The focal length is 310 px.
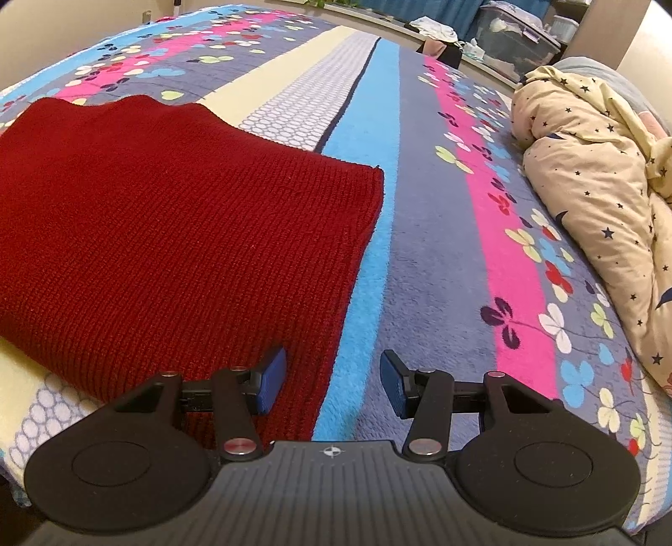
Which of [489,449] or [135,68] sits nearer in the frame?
[489,449]

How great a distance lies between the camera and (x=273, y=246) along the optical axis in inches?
7.84

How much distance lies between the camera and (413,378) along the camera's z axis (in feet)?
0.309

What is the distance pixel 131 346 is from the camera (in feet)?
0.419

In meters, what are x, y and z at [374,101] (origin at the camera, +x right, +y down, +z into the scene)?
(0.084, -0.352, 0.541)

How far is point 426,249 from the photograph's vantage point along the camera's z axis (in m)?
0.314

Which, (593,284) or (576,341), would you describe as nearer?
(576,341)

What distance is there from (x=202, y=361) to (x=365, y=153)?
34.8cm

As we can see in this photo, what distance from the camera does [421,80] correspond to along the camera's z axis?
817 millimetres

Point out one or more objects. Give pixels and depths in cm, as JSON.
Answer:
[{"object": "star-print quilt", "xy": [588, 177], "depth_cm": 42.3}]

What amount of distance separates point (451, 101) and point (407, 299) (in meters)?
0.800

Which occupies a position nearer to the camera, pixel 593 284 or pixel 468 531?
pixel 468 531

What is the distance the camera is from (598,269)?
0.434m

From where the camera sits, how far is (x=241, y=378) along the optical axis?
9.4 cm

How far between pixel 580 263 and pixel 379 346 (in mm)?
483

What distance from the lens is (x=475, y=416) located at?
21.9 cm

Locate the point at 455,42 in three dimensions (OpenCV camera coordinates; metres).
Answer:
(0.777, -1.506, 1.443)

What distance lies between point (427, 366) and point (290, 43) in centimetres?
89.8
